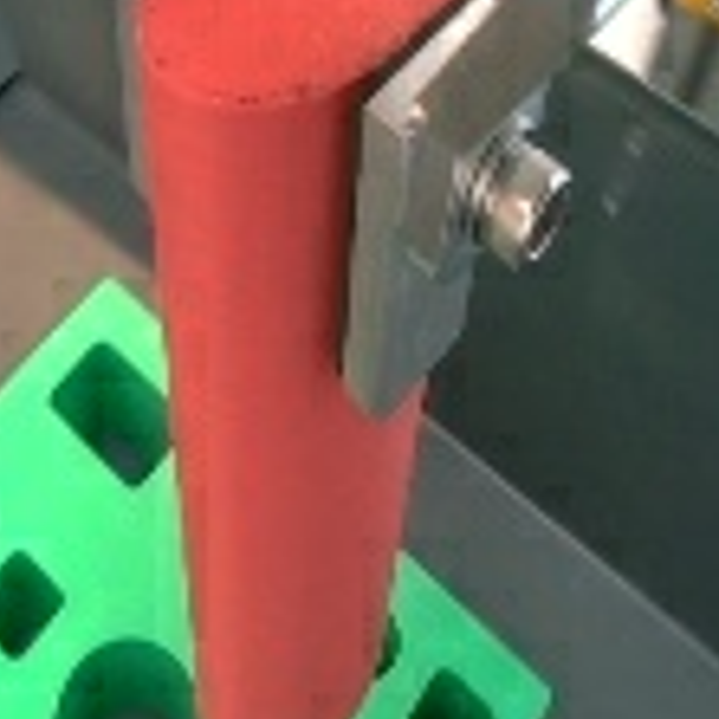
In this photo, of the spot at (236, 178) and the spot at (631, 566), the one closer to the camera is the spot at (236, 178).
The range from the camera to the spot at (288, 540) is 17.5cm.
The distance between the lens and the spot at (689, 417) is 42.2cm.
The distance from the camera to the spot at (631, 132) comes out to 39.8cm.
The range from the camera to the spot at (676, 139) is 39.1cm.
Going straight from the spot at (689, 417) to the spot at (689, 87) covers 10.4cm.
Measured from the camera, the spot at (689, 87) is 44.2cm away.
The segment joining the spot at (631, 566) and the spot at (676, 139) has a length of 14.7cm.
